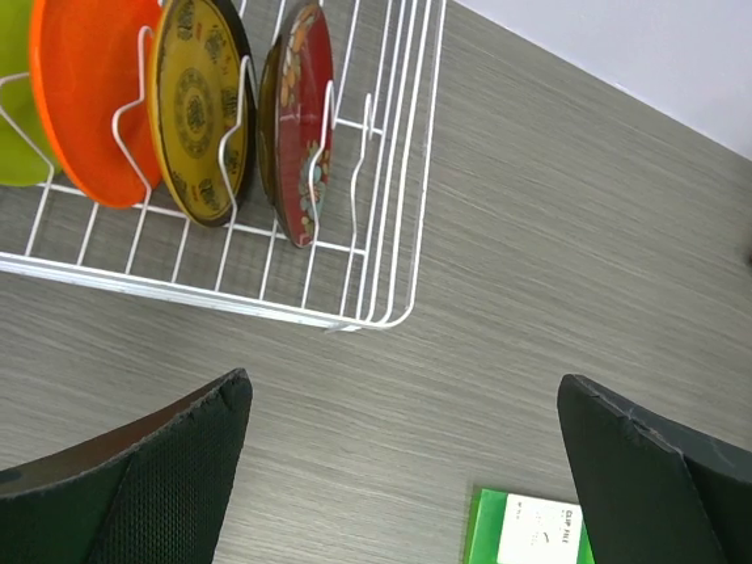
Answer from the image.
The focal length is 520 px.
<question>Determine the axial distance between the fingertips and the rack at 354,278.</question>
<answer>~21.0 cm</answer>
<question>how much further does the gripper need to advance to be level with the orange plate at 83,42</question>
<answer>~22.0 cm</answer>
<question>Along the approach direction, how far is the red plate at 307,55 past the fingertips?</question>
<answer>~25.9 cm</answer>
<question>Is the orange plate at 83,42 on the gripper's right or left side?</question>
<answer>Left</answer>
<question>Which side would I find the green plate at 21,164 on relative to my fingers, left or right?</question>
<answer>Left</answer>
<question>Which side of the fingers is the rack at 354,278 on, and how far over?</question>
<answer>4.8 cm to the left</answer>
